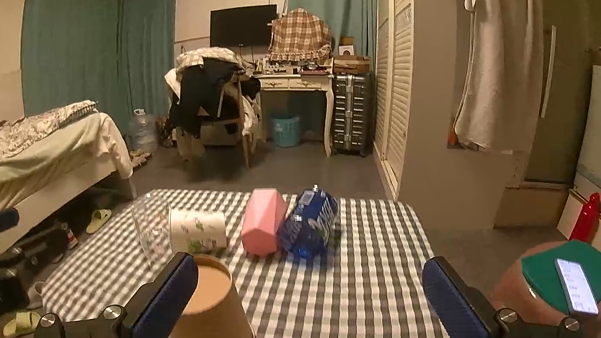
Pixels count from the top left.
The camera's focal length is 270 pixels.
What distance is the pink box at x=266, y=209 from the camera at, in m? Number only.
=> 0.385
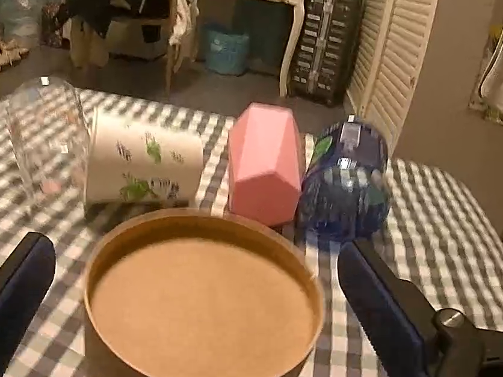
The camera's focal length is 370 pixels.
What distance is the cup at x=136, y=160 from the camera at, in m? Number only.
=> 0.246
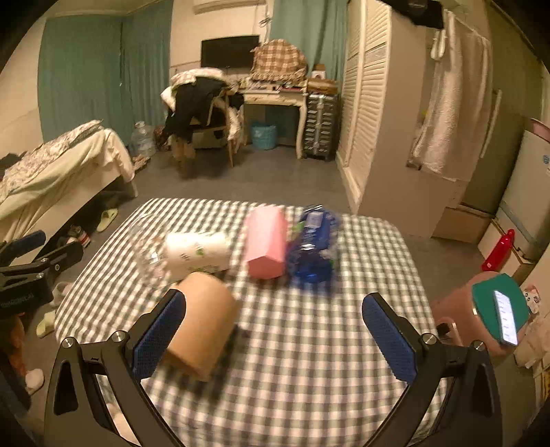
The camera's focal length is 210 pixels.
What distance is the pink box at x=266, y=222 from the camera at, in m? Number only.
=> 0.300
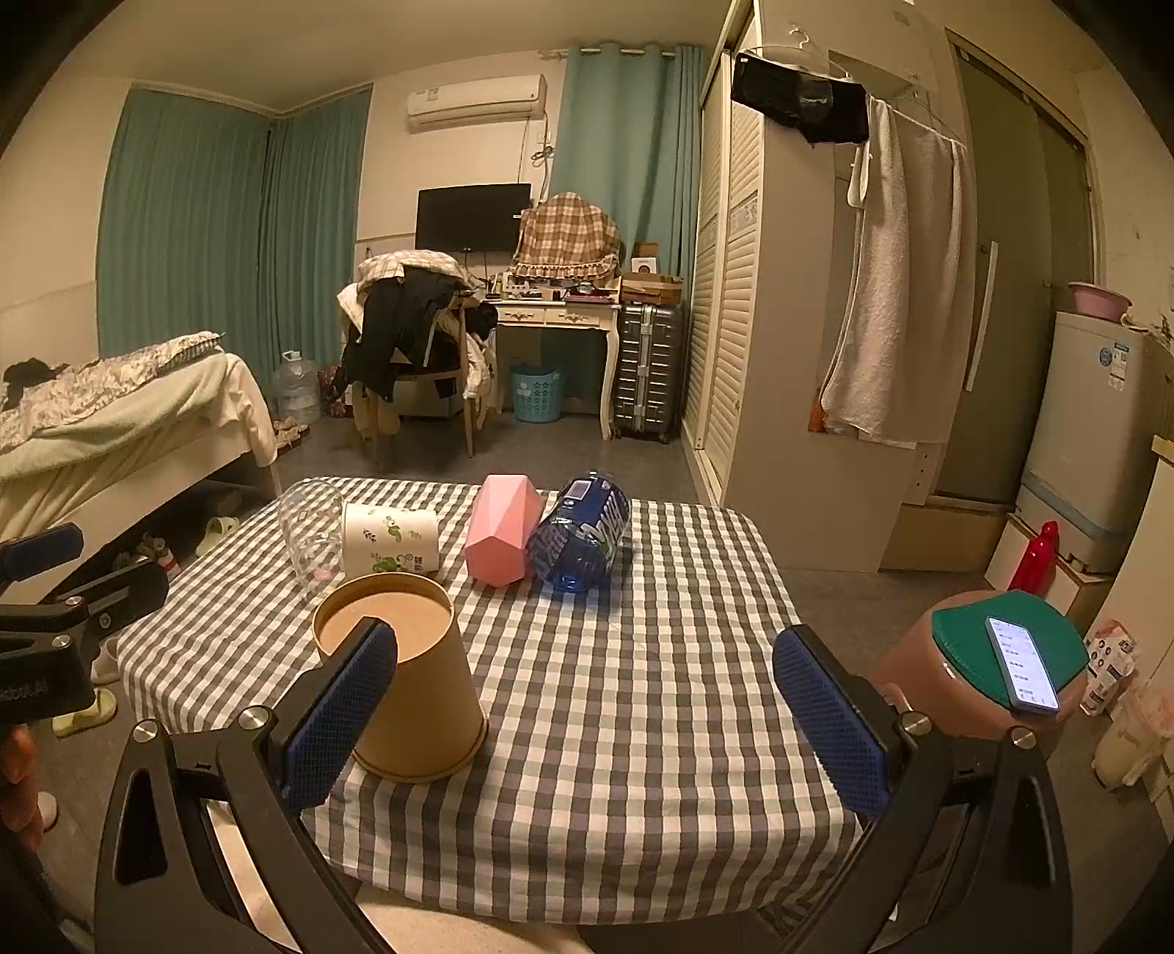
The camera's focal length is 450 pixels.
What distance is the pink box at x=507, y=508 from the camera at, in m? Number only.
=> 0.378
